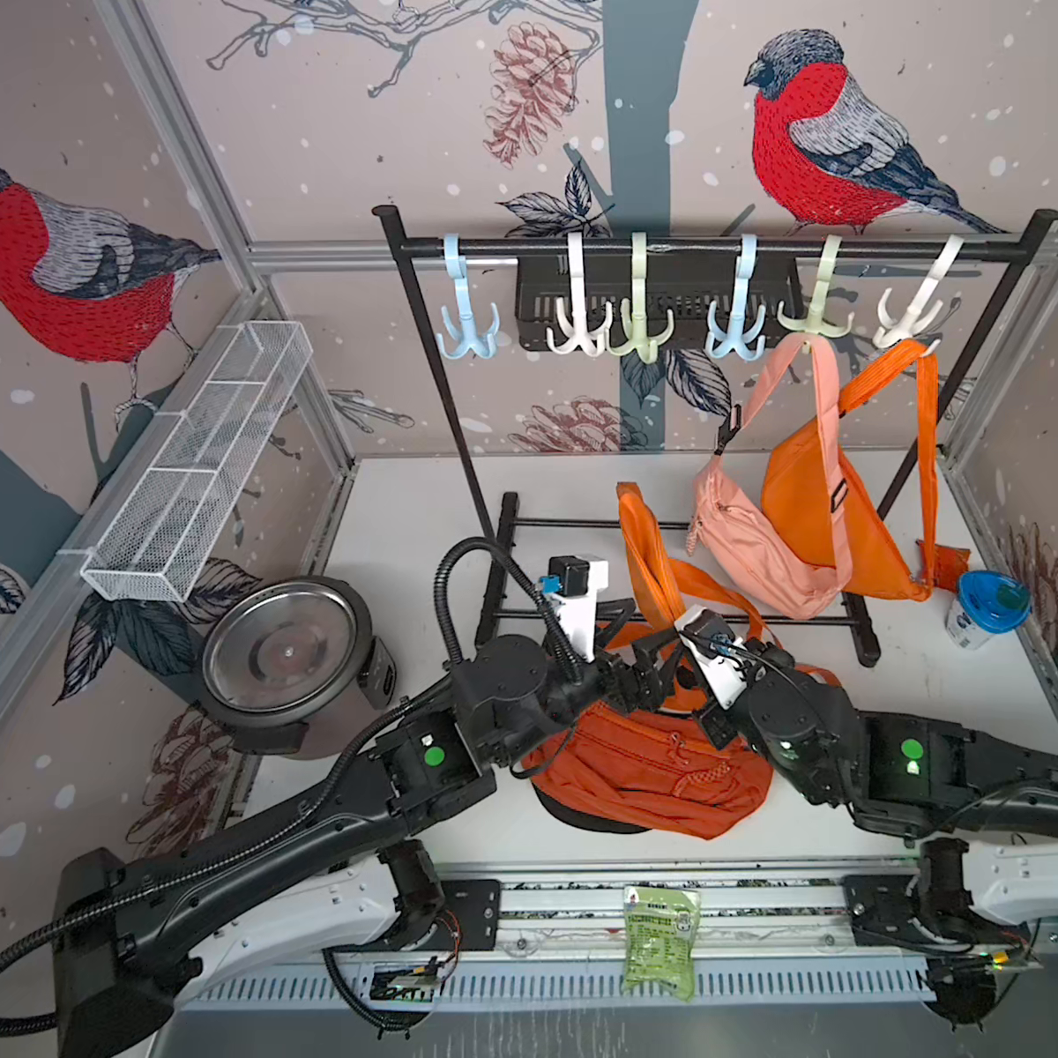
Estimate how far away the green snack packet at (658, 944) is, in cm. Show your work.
True span ≈ 8.0 cm
Edges: (622, 942), (694, 945)
Span in the image = √((694 − 622)² + (945 − 942)²) = 72 px
Focal length ≈ 640 px
Distance = focal length × true span / span in the image = 640 × 8.0 / 72 = 71.1 cm
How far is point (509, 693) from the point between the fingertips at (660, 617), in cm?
21.7
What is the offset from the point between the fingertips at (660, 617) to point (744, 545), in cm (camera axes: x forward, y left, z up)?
28.7, -14.3, 5.7
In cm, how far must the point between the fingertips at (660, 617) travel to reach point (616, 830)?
32.9
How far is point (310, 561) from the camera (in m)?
1.15
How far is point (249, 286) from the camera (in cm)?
96.4
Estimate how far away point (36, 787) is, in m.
0.63
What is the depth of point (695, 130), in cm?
86.2
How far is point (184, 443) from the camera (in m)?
0.78
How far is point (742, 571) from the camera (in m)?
0.94
